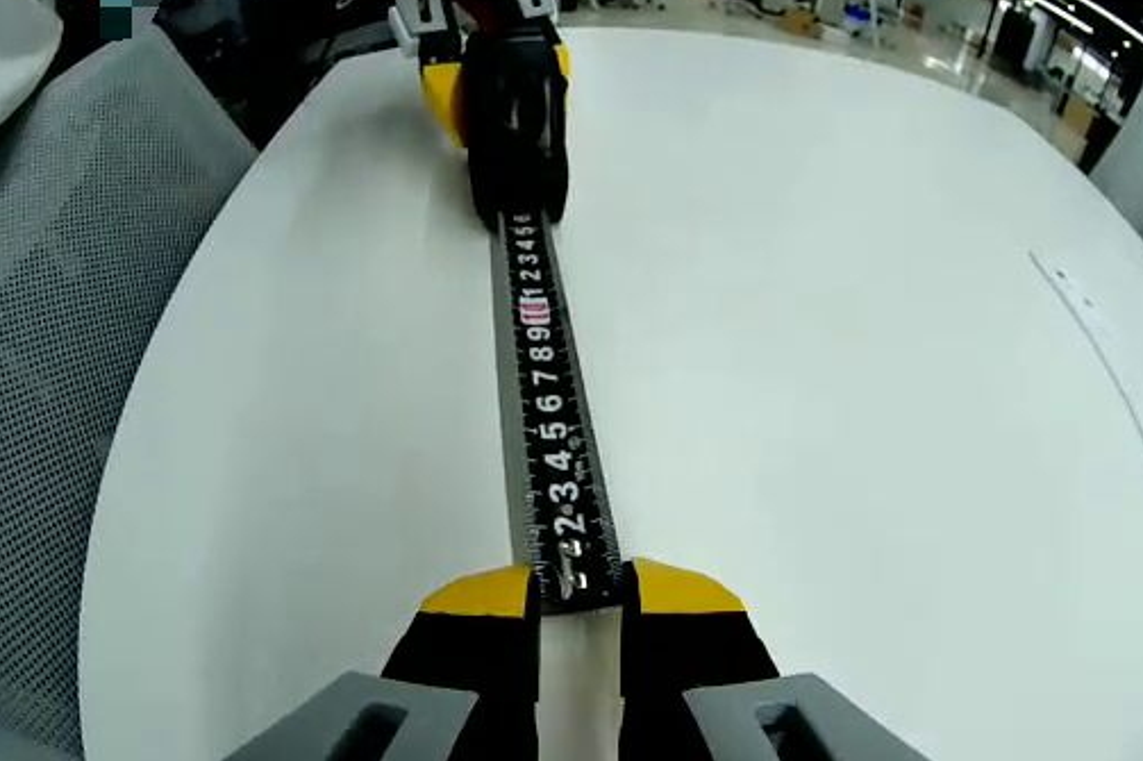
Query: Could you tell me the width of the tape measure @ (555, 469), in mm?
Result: Maybe 26 mm.
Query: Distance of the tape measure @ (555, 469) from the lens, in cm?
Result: Somewhere near 13.3 cm.
